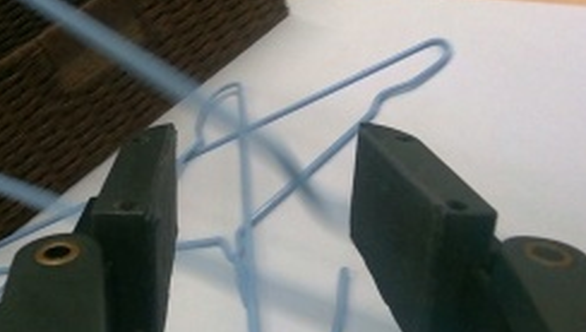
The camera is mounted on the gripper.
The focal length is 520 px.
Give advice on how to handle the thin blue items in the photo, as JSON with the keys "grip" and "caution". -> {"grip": "pinch a single straight section between the fingertips", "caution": "lift slowly so it does not snag or bend"}
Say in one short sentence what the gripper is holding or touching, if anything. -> The gripper doesn't appear to be holding anything.
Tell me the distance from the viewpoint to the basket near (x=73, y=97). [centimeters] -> 39.5 cm
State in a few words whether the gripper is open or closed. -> It is open.
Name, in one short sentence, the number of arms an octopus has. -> An octopus has eight arms.
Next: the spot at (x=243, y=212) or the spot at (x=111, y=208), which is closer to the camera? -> the spot at (x=111, y=208)
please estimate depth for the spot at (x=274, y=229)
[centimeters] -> 32.1 cm
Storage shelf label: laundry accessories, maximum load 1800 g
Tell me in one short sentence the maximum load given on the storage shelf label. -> The maximum load is 1800 g.
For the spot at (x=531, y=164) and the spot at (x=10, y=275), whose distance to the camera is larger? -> the spot at (x=531, y=164)
